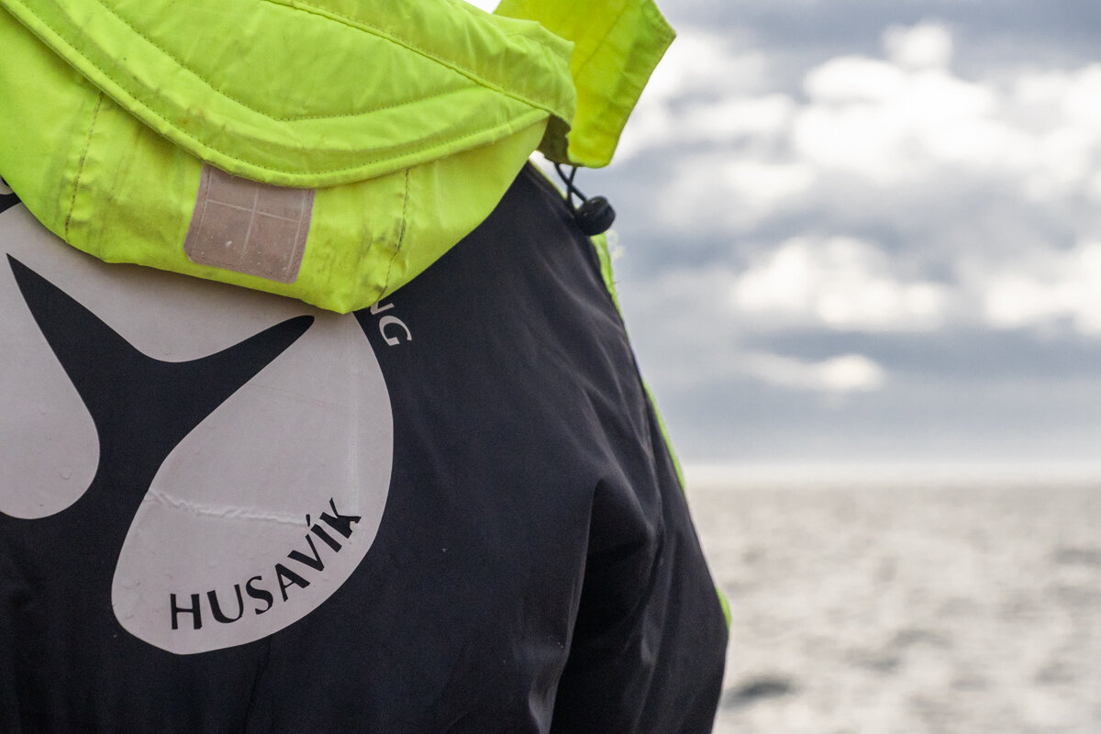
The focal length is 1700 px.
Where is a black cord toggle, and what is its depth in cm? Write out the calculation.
Pixel: (588, 208)
Edge pixels: (554, 164), (606, 231)
Size in the image = √((606 − 554)² + (231 − 164)²) = 85 px
Physical size ≈ 5.0 cm
Depth = focal length × physical size ÷ size in the image = 1700 × 5.0 ÷ 85 = 100.0 cm
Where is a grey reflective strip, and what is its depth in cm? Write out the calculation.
Pixel: (249, 226)
Edge pixels: (194, 211), (305, 241)
Size in the image = √((305 − 194)² + (241 − 211)²) = 115 px
Physical size ≈ 5.0 cm
Depth = focal length × physical size ÷ size in the image = 1700 × 5.0 ÷ 115 = 73.9 cm
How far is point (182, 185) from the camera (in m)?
0.73
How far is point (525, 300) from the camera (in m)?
0.89
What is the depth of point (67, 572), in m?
0.72
